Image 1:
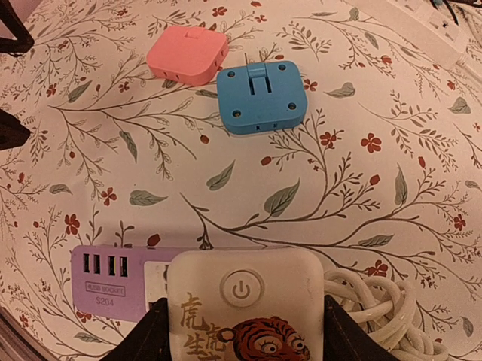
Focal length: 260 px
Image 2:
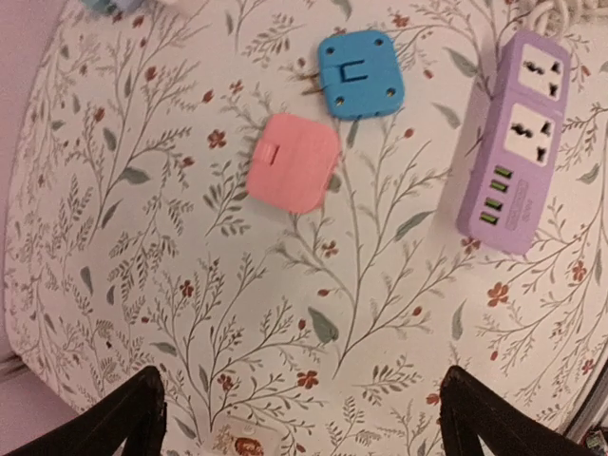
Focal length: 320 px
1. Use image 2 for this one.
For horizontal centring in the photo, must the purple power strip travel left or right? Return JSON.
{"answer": "left"}
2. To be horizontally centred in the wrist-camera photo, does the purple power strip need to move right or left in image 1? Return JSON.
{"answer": "right"}
